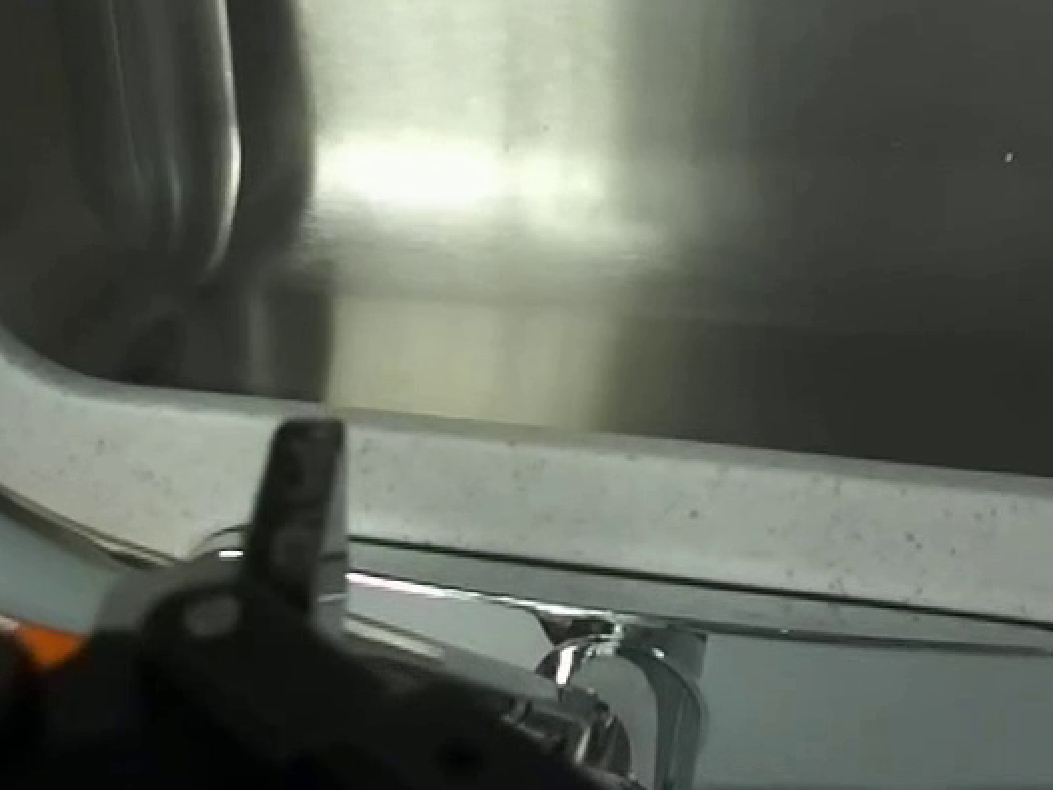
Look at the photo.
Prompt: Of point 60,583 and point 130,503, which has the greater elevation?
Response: point 60,583

